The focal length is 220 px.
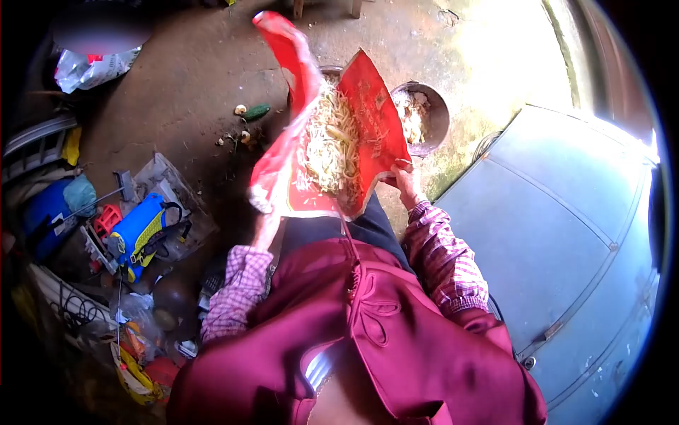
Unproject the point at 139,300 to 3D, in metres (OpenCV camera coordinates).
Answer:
(-1.239, 0.530, 0.926)

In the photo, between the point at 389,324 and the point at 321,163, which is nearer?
the point at 389,324

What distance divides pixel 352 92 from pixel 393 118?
300 mm

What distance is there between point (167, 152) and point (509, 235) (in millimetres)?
1737

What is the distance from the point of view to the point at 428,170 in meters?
1.117

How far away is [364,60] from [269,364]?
81.3cm

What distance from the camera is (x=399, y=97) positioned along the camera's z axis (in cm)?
83.8

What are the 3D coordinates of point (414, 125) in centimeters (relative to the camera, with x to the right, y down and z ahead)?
(39.4, -43.6, 91.3)

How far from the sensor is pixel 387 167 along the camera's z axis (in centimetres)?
52.9

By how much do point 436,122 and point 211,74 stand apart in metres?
1.123

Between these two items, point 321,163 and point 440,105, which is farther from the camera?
point 440,105

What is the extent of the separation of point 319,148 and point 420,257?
0.494m

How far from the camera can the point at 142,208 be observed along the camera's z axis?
85.4cm

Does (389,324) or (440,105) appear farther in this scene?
(440,105)

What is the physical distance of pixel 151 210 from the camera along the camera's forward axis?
88.4 centimetres

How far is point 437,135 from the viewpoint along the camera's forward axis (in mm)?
859

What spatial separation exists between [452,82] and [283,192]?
1.037 metres

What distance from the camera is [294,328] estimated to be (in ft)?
0.611

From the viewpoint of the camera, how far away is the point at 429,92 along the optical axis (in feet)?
2.438

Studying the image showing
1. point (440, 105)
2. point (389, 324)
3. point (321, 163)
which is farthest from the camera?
point (440, 105)

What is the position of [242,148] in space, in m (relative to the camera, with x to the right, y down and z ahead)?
(-0.463, -0.365, 1.029)

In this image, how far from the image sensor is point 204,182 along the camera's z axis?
110.6 cm

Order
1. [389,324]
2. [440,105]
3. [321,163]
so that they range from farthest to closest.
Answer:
[440,105] > [321,163] > [389,324]
